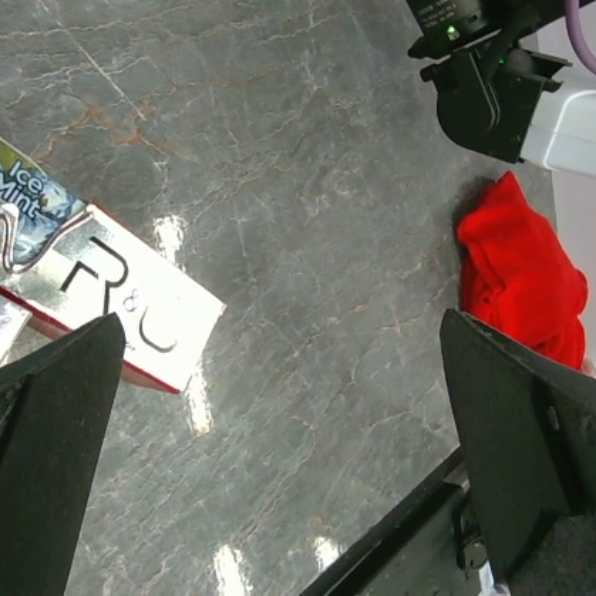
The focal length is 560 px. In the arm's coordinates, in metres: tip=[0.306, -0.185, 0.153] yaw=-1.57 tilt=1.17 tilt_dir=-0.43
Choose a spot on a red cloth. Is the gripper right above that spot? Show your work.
Red cloth: pixel (524, 286)
Spot straight below the gripper: (57, 324)
Gap right in the image ≈ 0.415 m
Gap up in the image ≈ 0.033 m
Image right, in the arm's axes = (cos(yaw), sin(yaw)) = (cos(-1.57), sin(-1.57)) = (0.001, -1.000)
Image up, in the arm's axes = (-sin(yaw), cos(yaw)) = (1.000, 0.001)
Move = gap right · image right + gap up · image up = 0.415 · (0.001, -1.000) + 0.033 · (1.000, 0.001) = (0.033, -0.415) m
Goal = tip + move = (0.306, -0.185) + (0.033, -0.415) = (0.339, -0.600) m
Length of the move = √(0.033² + (-0.415)²) = 0.416 m
Lined up (within 0.02 m)? 0.416 ≥ 0.02, so no
